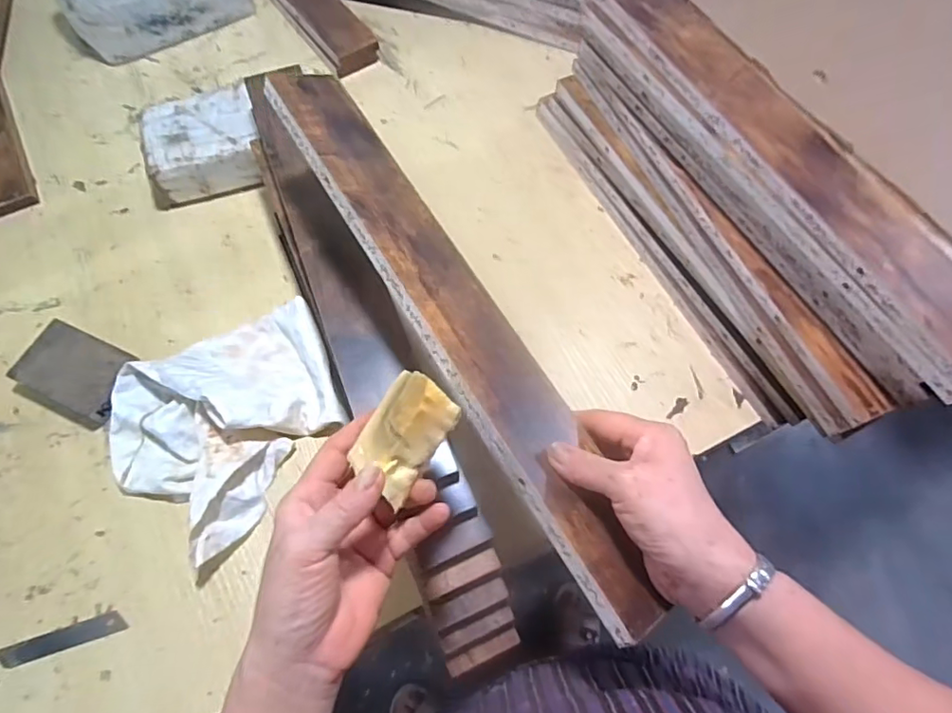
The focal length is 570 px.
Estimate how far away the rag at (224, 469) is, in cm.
52.7
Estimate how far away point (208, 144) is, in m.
0.619
